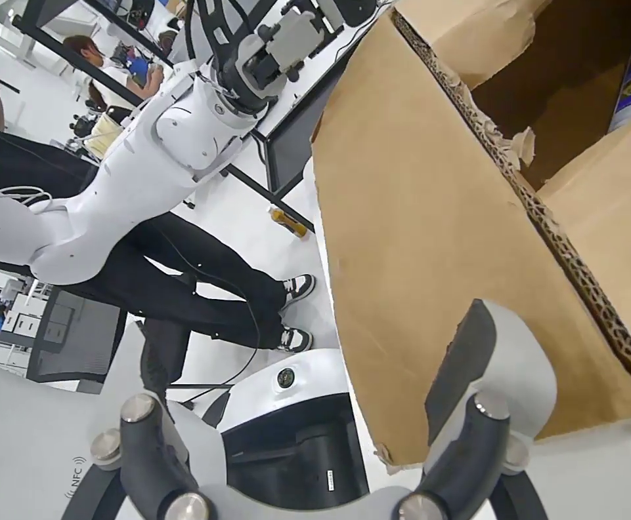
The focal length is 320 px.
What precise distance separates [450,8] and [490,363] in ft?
0.660

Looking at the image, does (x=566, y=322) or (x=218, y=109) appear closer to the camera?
(x=566, y=322)

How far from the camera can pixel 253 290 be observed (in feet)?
3.433

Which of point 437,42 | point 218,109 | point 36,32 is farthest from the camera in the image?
point 36,32

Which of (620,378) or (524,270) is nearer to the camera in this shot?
(620,378)

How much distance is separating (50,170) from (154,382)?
79.0 centimetres

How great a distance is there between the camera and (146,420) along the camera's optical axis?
0.224 ft

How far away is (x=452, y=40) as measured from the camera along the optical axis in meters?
0.173

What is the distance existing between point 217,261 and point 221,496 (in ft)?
3.094

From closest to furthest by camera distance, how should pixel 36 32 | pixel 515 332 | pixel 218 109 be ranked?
pixel 515 332, pixel 218 109, pixel 36 32

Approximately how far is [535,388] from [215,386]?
141.1cm

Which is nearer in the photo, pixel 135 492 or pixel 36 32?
pixel 135 492

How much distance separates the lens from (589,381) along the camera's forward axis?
0.089m

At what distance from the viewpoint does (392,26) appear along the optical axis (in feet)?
0.710

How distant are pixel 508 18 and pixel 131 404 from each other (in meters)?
0.226

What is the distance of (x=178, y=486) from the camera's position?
0.058 metres

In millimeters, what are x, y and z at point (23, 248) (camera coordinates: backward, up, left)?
(-437, 16, 417)

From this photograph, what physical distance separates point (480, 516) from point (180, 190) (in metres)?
0.465

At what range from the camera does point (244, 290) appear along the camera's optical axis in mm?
1028

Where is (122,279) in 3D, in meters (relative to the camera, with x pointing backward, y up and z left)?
(-0.753, -0.052, 0.467)

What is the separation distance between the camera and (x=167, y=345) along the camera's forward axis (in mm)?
946

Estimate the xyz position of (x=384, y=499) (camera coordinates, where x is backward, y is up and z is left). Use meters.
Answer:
(-0.056, -0.046, -0.013)

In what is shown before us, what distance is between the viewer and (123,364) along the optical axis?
8.9 cm
